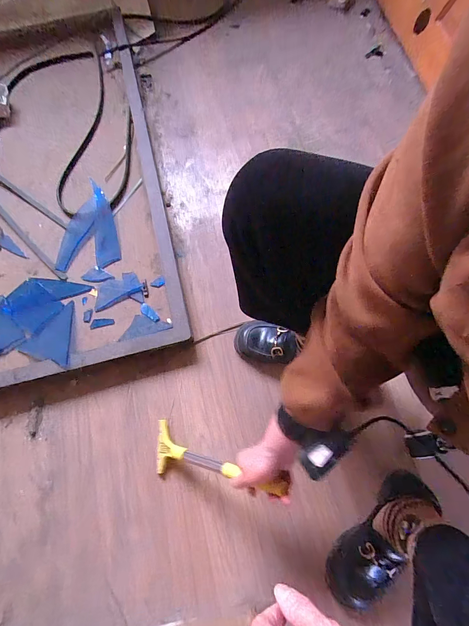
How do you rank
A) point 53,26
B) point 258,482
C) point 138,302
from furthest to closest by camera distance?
point 53,26, point 138,302, point 258,482

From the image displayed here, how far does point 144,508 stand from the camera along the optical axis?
0.559 metres

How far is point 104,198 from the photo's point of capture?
73.7 cm

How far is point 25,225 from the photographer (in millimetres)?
733

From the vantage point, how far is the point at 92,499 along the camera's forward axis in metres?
0.565

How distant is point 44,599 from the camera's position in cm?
50.9

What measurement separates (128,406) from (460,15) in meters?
1.205

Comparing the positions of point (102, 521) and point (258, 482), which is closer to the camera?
point (258, 482)

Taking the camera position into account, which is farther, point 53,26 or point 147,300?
point 53,26

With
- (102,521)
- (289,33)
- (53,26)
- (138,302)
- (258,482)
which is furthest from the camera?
(289,33)

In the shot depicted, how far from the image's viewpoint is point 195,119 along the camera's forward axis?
2.719 ft

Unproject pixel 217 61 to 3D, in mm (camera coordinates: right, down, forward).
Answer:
(-52, -775, 926)

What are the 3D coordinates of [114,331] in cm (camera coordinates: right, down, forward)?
(-26.3, 3.9, 65.9)

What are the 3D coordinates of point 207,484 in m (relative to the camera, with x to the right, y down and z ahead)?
(-0.053, 0.340, 0.597)

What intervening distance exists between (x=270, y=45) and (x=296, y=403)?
3.608 feet

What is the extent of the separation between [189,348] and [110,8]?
2.966 ft

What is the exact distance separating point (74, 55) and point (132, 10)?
20.2cm

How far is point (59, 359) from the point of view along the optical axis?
2.013 feet

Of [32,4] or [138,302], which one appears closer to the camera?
[138,302]

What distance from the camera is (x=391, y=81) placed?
814mm

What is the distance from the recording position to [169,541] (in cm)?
53.9

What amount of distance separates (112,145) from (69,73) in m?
0.249

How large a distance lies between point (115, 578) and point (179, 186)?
828 millimetres
